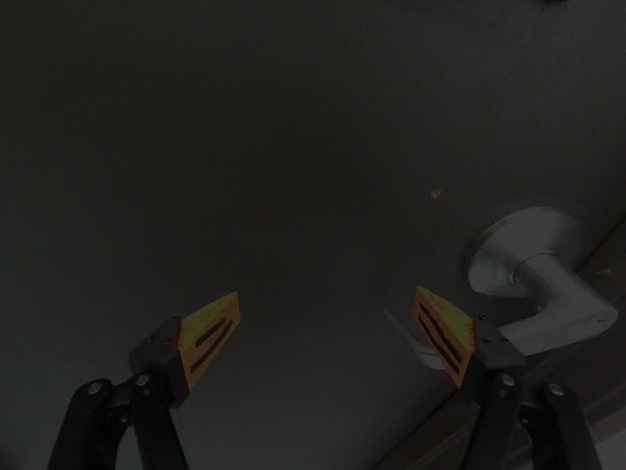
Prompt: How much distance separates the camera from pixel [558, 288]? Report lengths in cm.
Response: about 14.6 centimeters

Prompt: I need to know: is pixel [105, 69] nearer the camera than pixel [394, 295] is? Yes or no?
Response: yes

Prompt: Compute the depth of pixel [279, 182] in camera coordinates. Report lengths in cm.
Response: about 16.2 centimeters

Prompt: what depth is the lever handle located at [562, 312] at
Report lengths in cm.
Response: about 13.5 centimeters

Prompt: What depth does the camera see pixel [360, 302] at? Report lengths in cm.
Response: about 21.8 centimeters

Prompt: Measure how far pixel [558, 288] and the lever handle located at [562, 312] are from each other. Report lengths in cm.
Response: about 1.9 centimeters

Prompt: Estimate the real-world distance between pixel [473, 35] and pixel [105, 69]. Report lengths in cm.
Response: about 20.7 centimeters

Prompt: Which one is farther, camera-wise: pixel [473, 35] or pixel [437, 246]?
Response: pixel [437, 246]

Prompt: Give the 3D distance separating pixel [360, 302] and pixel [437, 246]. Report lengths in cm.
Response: about 8.3 centimeters

